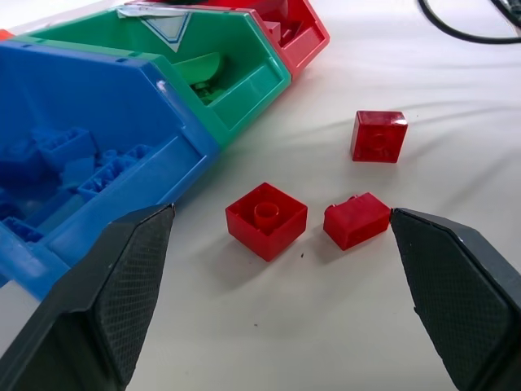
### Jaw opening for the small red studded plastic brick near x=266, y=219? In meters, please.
0.037m

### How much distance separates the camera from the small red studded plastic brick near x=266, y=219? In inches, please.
6.7in

